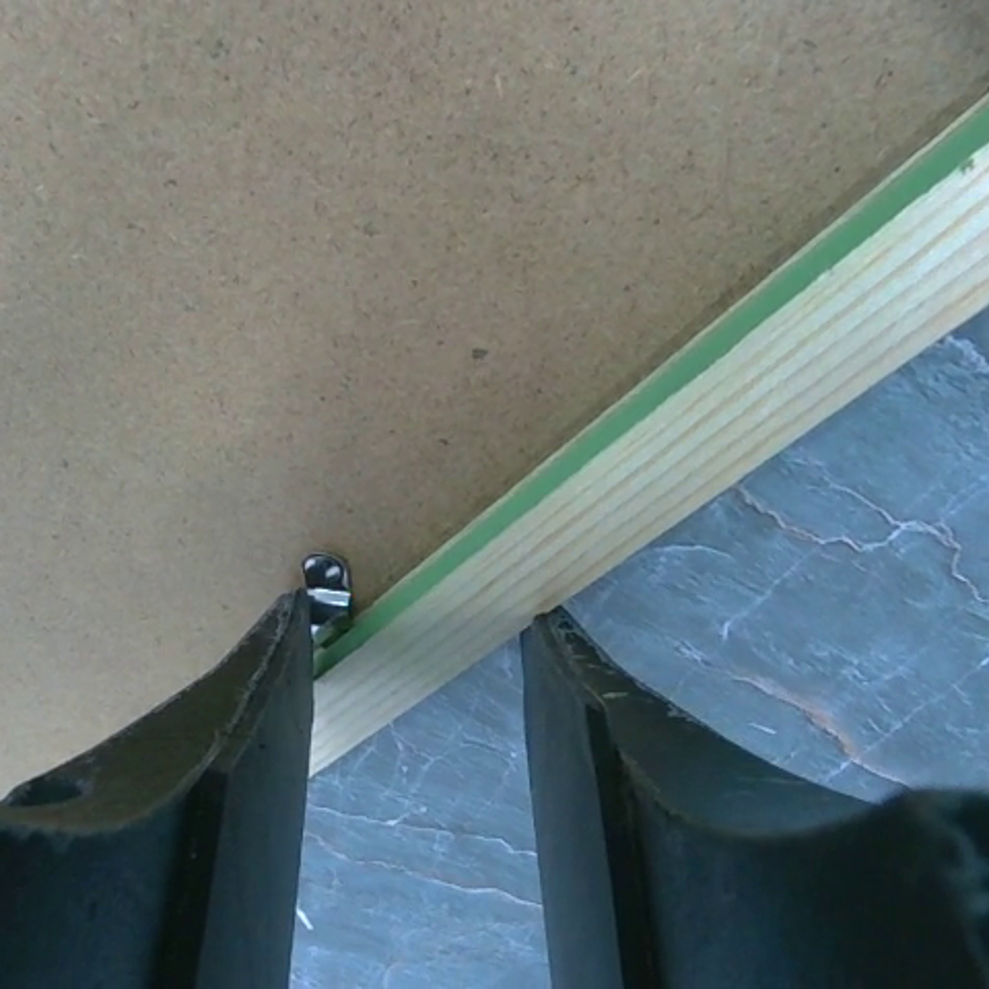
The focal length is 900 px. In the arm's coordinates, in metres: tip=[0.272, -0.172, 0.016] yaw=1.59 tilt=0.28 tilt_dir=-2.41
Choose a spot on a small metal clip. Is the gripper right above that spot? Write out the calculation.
Small metal clip: at (322, 567)
Where the gripper would land: (430, 586)
Gap right in the image ≈ -0.018 m
Gap up in the image ≈ 0.006 m
Image right, in the arm's axes = (cos(yaw), sin(yaw)) = (cos(1.59), sin(1.59)) = (-0.019, 1.000)
Image up, in the arm's axes = (-sin(yaw), cos(yaw)) = (-1.000, -0.019)
Move = gap right × image right + gap up × image up = -0.018 × (-0.019, 1.000) + 0.006 × (-1.000, -0.019) = (-0.006, -0.018) m
Goal = tip + move = (0.272, -0.172) + (-0.006, -0.018) = (0.266, -0.190) m
Distance to move = √((-0.006)² + (-0.018)²) = 0.019 m
Lined up (within 0.02 m)? 0.019 < 0.02, so yes
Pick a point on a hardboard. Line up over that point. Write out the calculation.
Hardboard: at (79, 303)
Where the gripper would land: (430, 586)
Gap right in the image ≈ -0.050 m
Gap up in the image ≈ 0.050 m
Image right, in the arm's axes = (cos(yaw), sin(yaw)) = (cos(1.59), sin(1.59)) = (-0.019, 1.000)
Image up, in the arm's axes = (-sin(yaw), cos(yaw)) = (-1.000, -0.019)
Move = gap right × image right + gap up × image up = -0.050 × (-0.019, 1.000) + 0.050 × (-1.000, -0.019) = (-0.049, -0.051) m
Goal = tip + move = (0.272, -0.172) + (-0.049, -0.051) = (0.223, -0.223) m
Distance to move = √((-0.049)² + (-0.051)²) = 0.071 m
Lined up before the move (within 0.02 m)? 0.071 ≥ 0.02, so no
